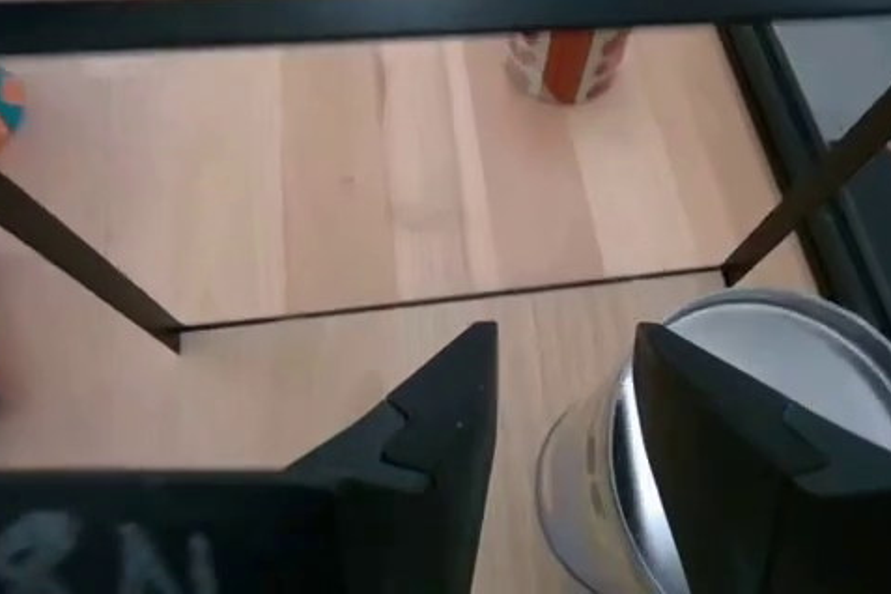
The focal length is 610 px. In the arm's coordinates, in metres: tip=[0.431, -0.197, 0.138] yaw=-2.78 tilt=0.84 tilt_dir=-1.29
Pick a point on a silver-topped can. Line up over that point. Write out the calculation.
Silver-topped can: pixel (828, 370)
Going straight down, the gripper lands at: (517, 453)
Gap right in the image ≈ 0.055 m
Gap up in the image ≈ 0.002 m
Image right, in the arm's axes = (cos(yaw), sin(yaw)) = (cos(-2.78), sin(-2.78)) = (-0.935, -0.354)
Image up, in the arm's axes = (-sin(yaw), cos(yaw)) = (0.354, -0.935)
Move = gap right × image right + gap up × image up = 0.055 × (-0.935, -0.354) + 0.002 × (0.354, -0.935) = (-0.051, -0.021) m
New position = tip + move = (0.431, -0.197) + (-0.051, -0.021) = (0.380, -0.218) m
Distance to move = √((-0.051)² + (-0.021)²) = 0.055 m
Lined up to begin with (within 0.02 m)? 0.055 ≥ 0.02, so no
